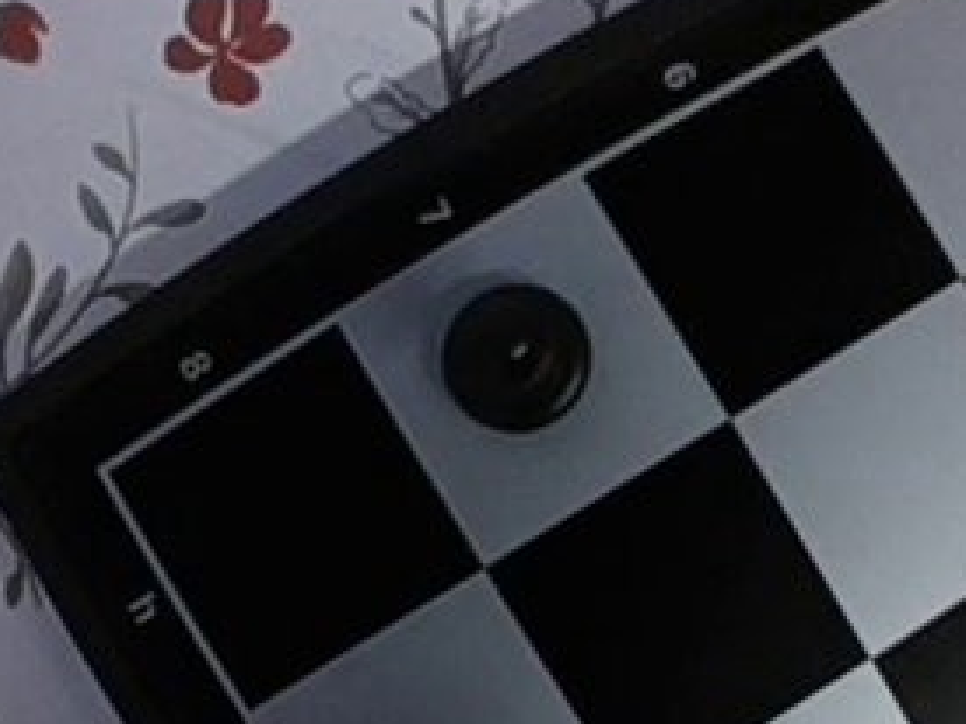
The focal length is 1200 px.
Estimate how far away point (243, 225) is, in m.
0.142
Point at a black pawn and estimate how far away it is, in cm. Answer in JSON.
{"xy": [516, 355], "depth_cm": 12.7}
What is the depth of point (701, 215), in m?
0.130
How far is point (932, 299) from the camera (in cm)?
13.2
